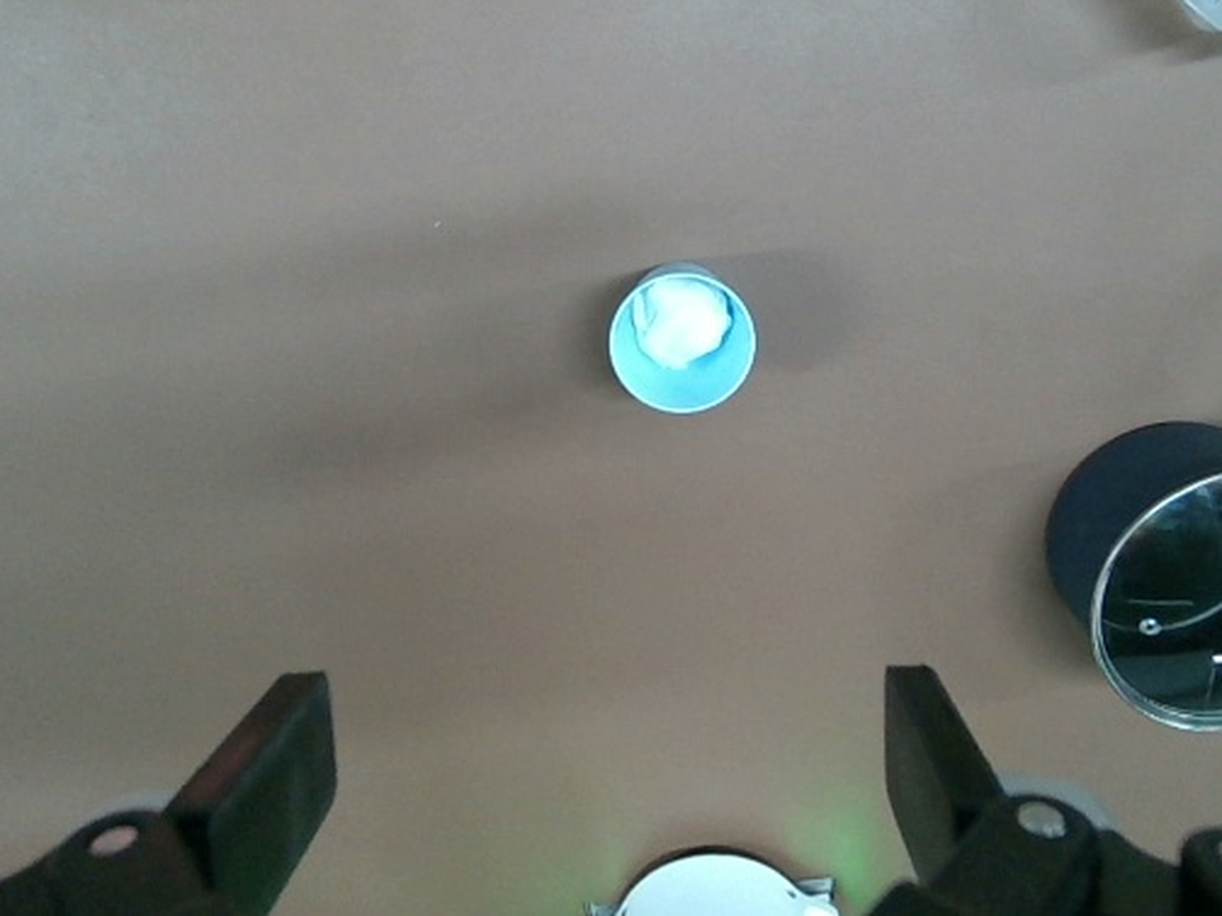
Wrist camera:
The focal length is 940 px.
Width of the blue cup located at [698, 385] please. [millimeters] 83 millimeters
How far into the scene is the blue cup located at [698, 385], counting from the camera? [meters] 0.546 meters
